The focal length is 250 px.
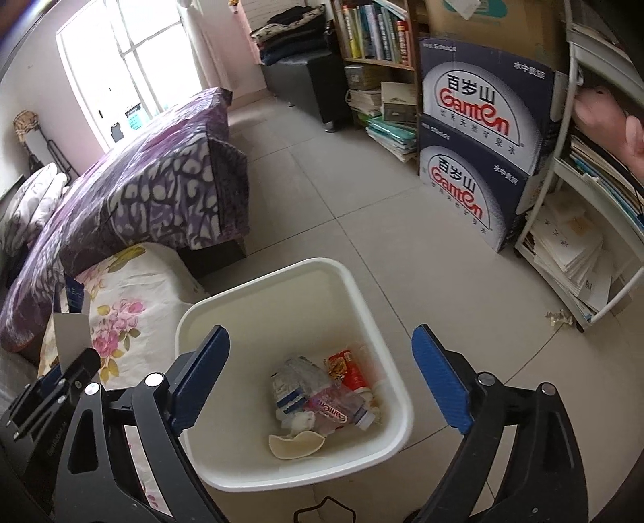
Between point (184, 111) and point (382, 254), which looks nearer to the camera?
point (382, 254)

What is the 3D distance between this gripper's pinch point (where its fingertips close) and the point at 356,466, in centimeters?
13.0

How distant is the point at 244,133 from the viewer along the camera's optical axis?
1.350m

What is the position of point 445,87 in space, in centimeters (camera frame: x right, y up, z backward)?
(29.3, 41.7, -42.7)

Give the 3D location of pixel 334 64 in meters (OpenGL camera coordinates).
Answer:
(0.052, 0.827, -0.790)

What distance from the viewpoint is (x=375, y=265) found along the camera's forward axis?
1.909 ft

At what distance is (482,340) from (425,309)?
5.72 inches

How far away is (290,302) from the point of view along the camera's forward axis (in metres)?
0.309

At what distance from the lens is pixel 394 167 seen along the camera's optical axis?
80.8 cm

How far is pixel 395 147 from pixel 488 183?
363 mm

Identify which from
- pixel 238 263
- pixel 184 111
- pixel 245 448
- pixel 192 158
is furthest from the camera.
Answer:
pixel 184 111

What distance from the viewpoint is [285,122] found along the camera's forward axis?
51.51 inches

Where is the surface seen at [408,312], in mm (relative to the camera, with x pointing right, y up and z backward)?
(181, -105, -494)

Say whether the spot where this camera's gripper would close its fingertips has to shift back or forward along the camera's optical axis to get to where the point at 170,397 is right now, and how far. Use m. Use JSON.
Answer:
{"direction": "back", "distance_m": 0.069}

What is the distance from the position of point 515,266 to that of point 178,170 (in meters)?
0.807

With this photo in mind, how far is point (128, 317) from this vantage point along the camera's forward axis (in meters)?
0.295

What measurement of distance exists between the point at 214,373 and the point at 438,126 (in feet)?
2.228

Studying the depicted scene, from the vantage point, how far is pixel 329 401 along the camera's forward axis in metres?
0.350

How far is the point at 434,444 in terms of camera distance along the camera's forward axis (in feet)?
1.060

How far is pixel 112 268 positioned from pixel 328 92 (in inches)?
39.99

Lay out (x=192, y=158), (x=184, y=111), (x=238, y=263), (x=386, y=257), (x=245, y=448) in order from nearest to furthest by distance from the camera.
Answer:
(x=245, y=448)
(x=192, y=158)
(x=386, y=257)
(x=238, y=263)
(x=184, y=111)

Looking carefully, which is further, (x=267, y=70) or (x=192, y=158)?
(x=267, y=70)

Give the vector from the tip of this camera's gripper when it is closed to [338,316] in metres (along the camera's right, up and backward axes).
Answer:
(0.022, -0.038, -0.215)

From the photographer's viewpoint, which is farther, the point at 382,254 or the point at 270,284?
the point at 382,254

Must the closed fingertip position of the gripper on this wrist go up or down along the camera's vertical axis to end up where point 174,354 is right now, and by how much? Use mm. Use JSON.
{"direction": "down", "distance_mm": 73}

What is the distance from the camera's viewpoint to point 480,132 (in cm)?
40.9

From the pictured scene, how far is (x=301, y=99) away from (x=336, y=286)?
1235mm
